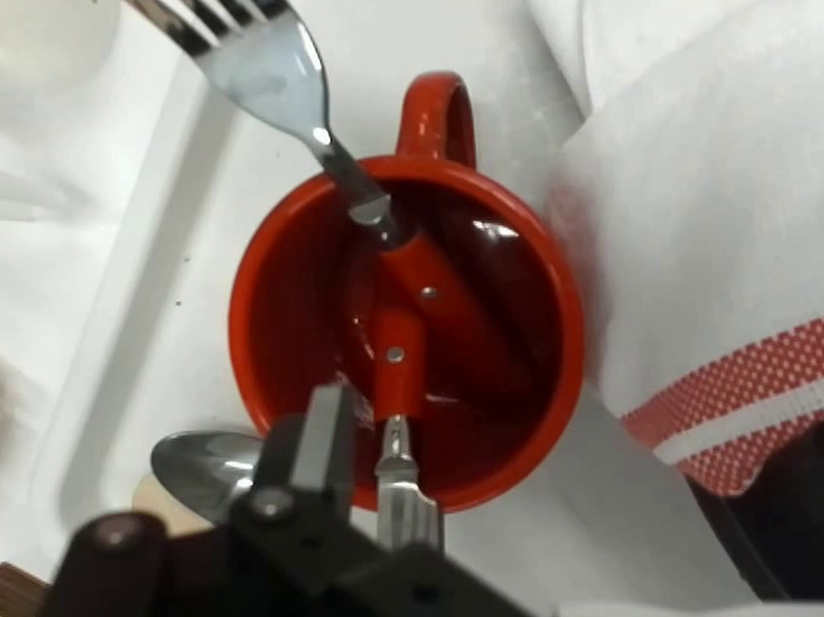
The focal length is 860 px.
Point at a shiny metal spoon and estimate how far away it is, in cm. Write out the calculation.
Pixel: (202, 462)
Opposite edges: (191, 509), (212, 430)
Size in pixels = √((212 − 191)² + (509 − 430)²) = 82 px
Real size ≈ 2.7 cm
Depth = focal length × real size / size in pixels = 860 × 2.7 / 82 = 28.3 cm
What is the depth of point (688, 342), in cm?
17.9
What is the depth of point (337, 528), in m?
0.110
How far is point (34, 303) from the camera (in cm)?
32.3
